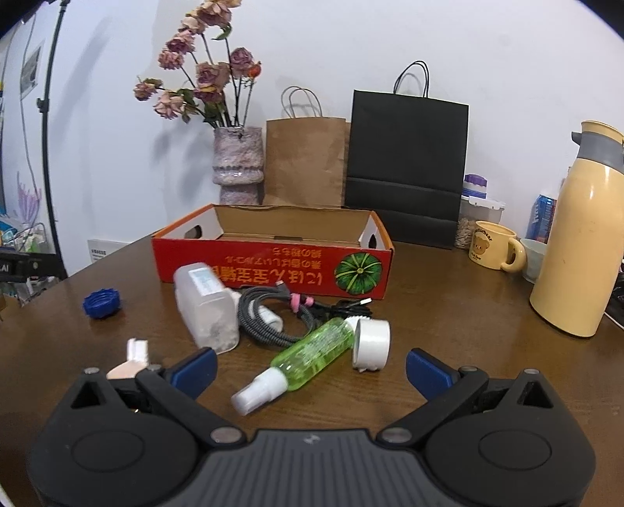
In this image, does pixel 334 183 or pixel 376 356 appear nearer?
pixel 376 356

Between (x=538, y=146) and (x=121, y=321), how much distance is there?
959mm

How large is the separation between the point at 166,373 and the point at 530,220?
33.90 inches

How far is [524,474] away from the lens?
0.114 feet

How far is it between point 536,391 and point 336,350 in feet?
0.67

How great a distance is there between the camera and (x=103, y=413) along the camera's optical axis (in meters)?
0.05

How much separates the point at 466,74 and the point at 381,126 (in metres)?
0.31

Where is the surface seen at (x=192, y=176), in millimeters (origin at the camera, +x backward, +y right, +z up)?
(-832, -387, 338)

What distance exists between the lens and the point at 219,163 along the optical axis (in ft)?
2.15

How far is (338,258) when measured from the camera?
1.180 feet

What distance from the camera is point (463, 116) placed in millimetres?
481

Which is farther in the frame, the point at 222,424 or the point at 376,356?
the point at 376,356

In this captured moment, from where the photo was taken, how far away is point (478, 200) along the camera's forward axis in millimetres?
546

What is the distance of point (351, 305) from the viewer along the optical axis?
1.087ft

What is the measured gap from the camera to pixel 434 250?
58.5 centimetres

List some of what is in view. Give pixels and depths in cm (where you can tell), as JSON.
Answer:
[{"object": "black paper bag", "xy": [406, 156], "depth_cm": 55.8}, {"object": "clear plastic container", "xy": [205, 308]}, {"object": "green spray bottle", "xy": [310, 357], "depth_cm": 23.8}, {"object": "beige charger plug", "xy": [131, 361], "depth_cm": 19.3}, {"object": "coiled dark cable", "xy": [273, 316]}, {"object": "brown paper bag", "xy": [306, 162], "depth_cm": 66.3}]

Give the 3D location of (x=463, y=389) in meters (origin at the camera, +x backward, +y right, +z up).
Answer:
(-0.074, 0.045, -0.032)

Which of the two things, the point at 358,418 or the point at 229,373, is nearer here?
the point at 358,418
